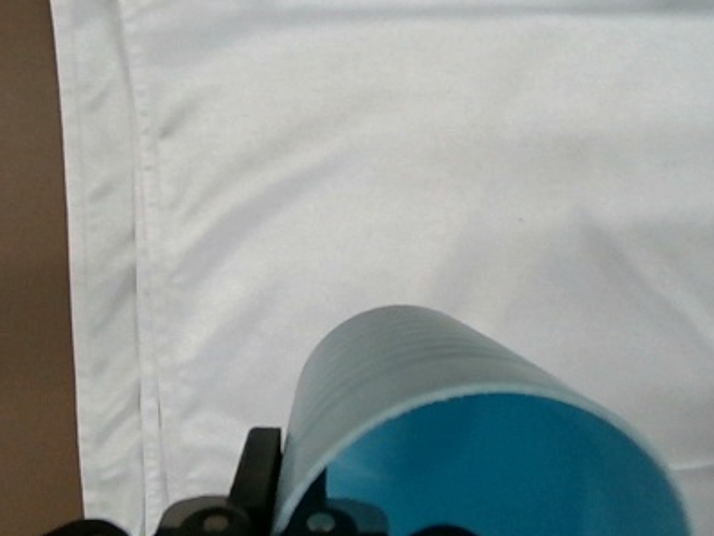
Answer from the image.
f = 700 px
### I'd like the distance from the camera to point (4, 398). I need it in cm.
about 43.9 centimeters

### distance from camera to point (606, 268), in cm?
about 46.6 centimeters

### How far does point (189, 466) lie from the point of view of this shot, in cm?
about 45.7 centimeters

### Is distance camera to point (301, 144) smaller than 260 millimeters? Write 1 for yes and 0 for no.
0

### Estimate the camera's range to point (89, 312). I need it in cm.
about 43.3 centimeters

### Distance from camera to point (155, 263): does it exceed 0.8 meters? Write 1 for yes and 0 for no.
0

